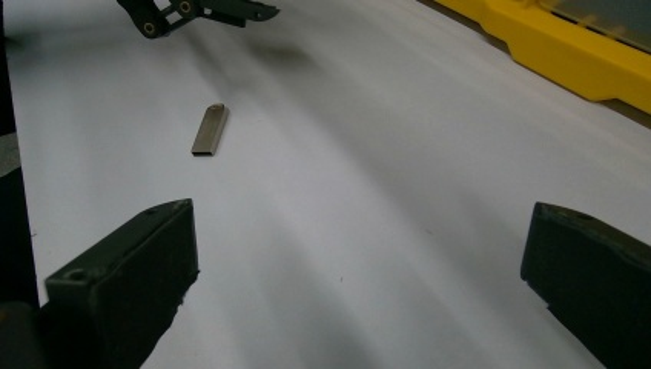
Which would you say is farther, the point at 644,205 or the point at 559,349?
the point at 644,205

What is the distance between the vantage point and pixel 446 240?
0.467 ft

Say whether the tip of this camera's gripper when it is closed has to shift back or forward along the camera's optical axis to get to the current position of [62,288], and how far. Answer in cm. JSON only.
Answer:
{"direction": "back", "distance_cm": 5.9}

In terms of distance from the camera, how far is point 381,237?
0.147 m

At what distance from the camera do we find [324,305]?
13.4 cm

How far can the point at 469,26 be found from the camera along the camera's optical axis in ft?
0.720

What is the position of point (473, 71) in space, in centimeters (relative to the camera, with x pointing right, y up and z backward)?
(8.8, 6.6, -19.6)

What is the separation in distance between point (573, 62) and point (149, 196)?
233 mm

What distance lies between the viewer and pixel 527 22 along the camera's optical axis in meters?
0.180

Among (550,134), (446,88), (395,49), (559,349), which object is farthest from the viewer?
(395,49)

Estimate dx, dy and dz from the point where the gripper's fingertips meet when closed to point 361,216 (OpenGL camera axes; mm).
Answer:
(8, -8, -42)

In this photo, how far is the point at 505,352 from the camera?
11.6 centimetres

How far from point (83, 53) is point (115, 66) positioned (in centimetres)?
4.6

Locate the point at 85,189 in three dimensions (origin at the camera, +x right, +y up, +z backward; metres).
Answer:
(-0.135, -0.003, -0.187)

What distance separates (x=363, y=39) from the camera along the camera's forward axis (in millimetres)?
230

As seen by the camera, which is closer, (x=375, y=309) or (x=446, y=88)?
(x=375, y=309)

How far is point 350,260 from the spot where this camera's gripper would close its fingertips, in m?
0.041

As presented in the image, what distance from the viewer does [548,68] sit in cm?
18.5

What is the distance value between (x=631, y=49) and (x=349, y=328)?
7.18 inches

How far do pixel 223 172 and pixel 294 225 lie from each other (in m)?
0.053

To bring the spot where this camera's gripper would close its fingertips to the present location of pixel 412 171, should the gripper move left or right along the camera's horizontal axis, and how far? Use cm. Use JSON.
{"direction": "right", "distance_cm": 3.4}

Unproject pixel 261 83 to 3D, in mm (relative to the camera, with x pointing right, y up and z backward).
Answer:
(-41, 66, -219)

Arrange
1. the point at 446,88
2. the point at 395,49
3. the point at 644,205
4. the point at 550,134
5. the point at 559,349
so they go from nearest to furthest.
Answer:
1. the point at 559,349
2. the point at 644,205
3. the point at 550,134
4. the point at 446,88
5. the point at 395,49

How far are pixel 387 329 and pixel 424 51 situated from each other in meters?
0.169

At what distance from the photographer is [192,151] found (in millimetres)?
188

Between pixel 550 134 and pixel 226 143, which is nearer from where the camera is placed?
pixel 550 134

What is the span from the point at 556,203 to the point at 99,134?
0.258m
